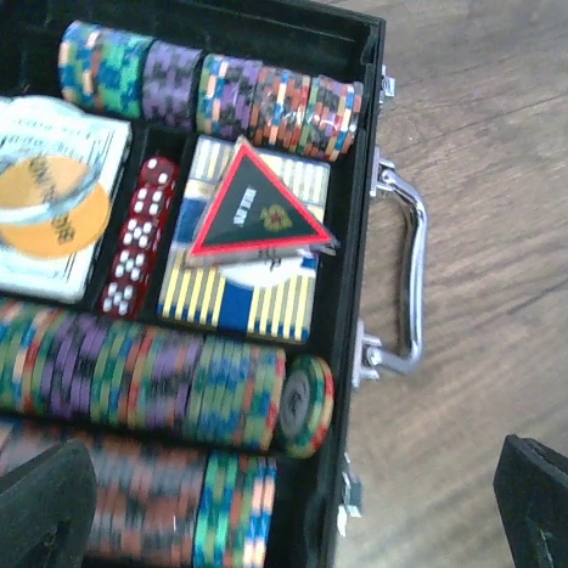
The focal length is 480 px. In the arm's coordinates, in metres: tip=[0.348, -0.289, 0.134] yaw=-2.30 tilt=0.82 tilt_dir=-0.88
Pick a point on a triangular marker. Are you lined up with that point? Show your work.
Triangular marker: pixel (254, 218)
Spot straight below the gripper: (259, 475)
Offset right in the image ≈ -0.004 m
Offset up in the image ≈ 0.104 m
Image right, in the arm's axes = (cos(yaw), sin(yaw)) = (cos(-2.30), sin(-2.30)) = (-0.666, -0.746)
Image up, in the arm's axes = (-sin(yaw), cos(yaw)) = (0.746, -0.666)
Move = offset right · image right + offset up · image up = -0.004 · (-0.666, -0.746) + 0.104 · (0.746, -0.666) = (0.080, -0.066) m
Target = tip + move = (0.348, -0.289) + (0.080, -0.066) = (0.428, -0.355) m
Distance to move = √(0.080² + (-0.066)²) = 0.104 m
Lined up (within 0.02 m)? 0.104 ≥ 0.02, so no
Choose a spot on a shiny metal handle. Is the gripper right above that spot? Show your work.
Shiny metal handle: pixel (387, 181)
Spot straight below the gripper: (259, 475)
Offset right in the image ≈ 0.063 m
Offset up in the image ≈ 0.140 m
Image right, in the arm's axes = (cos(yaw), sin(yaw)) = (cos(-2.30), sin(-2.30)) = (-0.666, -0.746)
Image up, in the arm's axes = (-sin(yaw), cos(yaw)) = (0.746, -0.666)
Move = offset right · image right + offset up · image up = 0.063 · (-0.666, -0.746) + 0.140 · (0.746, -0.666) = (0.062, -0.140) m
Target = tip + move = (0.348, -0.289) + (0.062, -0.140) = (0.410, -0.429) m
Distance to move = √(0.062² + (-0.140)²) = 0.153 m
Lined up (within 0.02 m)? 0.153 ≥ 0.02, so no
